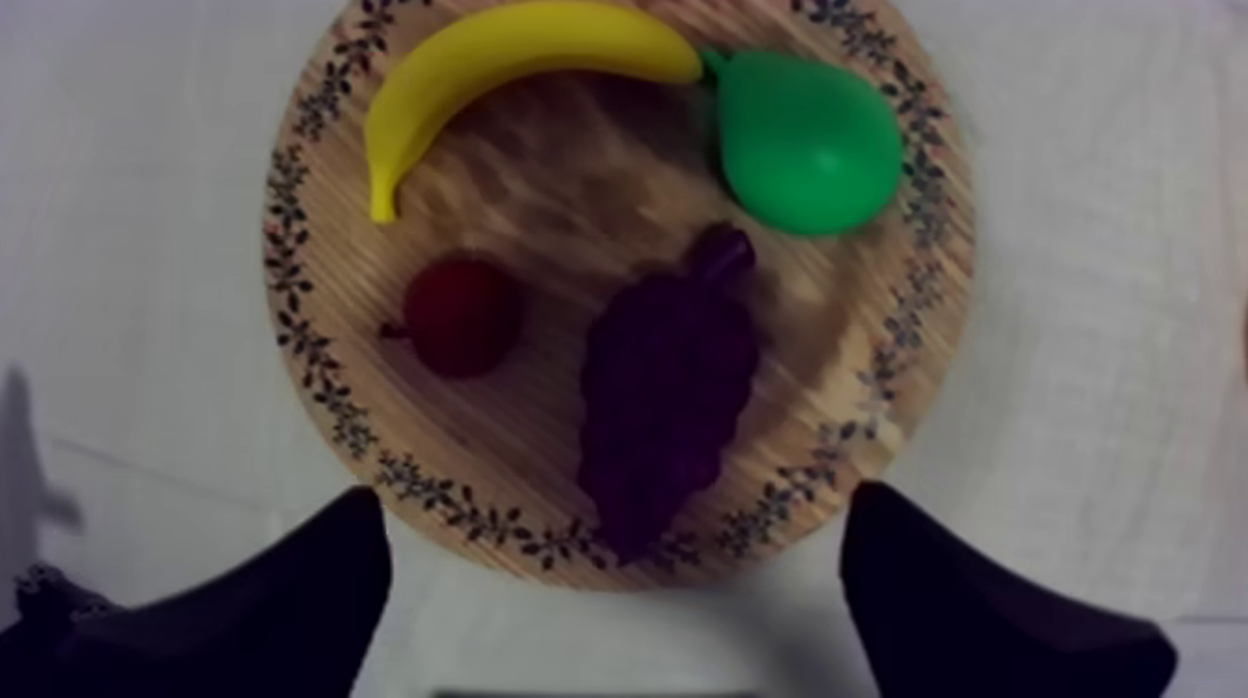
distance camera the round wooden board located at x=875, y=355
Say it as you would aloud.
Eleven inches.
Looking at the picture, what's the actual width of the small red fruit located at x=457, y=316? Say it as you would aloud.
Two inches.
What is the distance between the camera and the yellow banana located at x=504, y=64? Say it as you would aloud.
Ten inches.
What depth would a depth sensor at the camera report for the green pear located at x=806, y=140? Say it as you would aloud.
Nine inches.
Report the depth value at the small red fruit located at x=457, y=316. Say it as you would aloud.
Ten inches.
